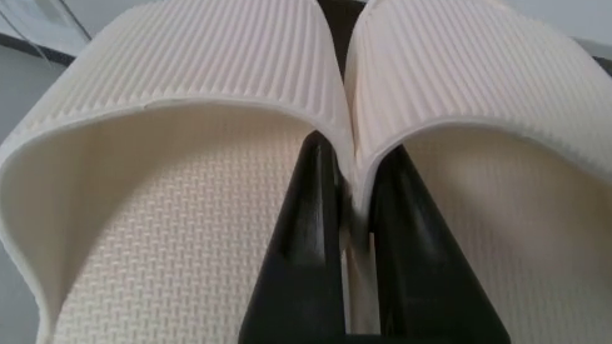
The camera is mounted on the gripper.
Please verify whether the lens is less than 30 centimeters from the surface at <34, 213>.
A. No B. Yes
B. Yes
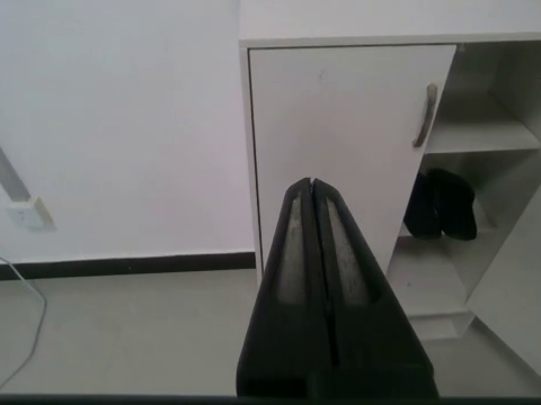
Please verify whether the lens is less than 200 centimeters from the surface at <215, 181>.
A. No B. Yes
B. Yes
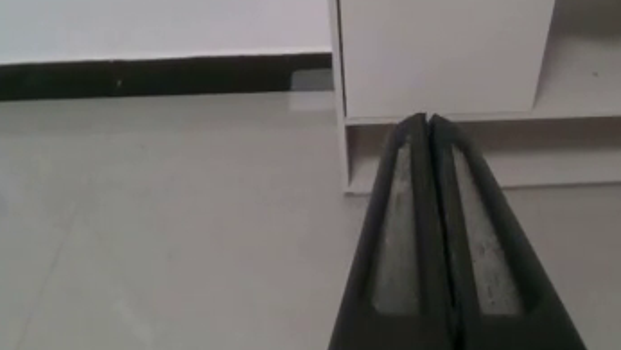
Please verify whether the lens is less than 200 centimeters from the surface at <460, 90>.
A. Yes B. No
A. Yes
